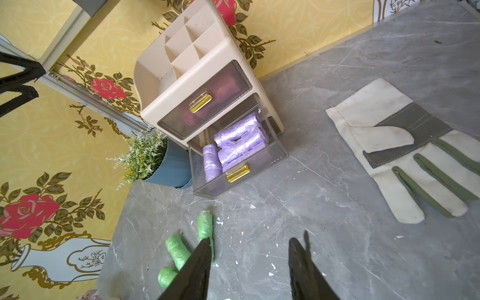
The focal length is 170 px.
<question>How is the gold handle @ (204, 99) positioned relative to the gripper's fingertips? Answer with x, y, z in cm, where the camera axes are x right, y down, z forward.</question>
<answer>(-7.5, -13.8, 21.2)</answer>
